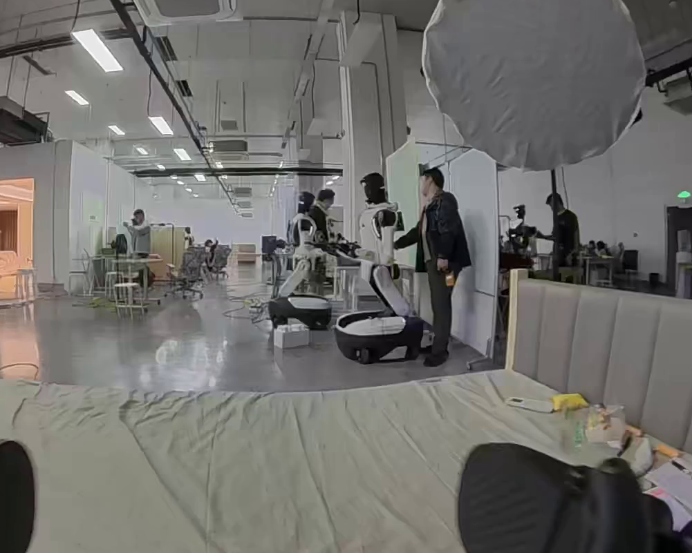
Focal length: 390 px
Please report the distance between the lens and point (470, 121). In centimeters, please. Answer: roughly 143.7 centimeters
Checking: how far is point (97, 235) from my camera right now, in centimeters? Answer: roughly 662.4 centimeters
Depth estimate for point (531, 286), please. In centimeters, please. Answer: roughly 136.3 centimeters
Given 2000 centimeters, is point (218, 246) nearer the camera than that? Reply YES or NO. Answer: YES
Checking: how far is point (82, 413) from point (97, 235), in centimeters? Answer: roughly 715.7 centimeters
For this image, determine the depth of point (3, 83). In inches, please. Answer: roughly 188.2 inches
